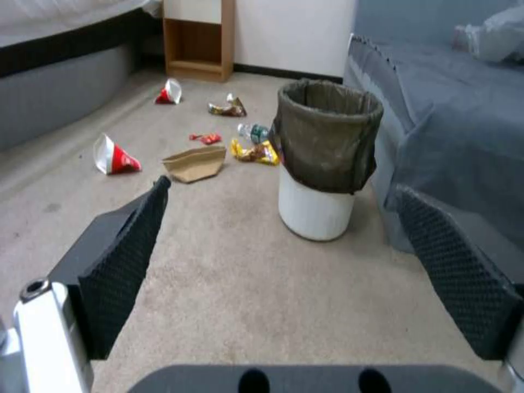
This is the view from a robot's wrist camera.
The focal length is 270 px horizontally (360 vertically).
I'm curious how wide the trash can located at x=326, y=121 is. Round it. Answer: 23 cm
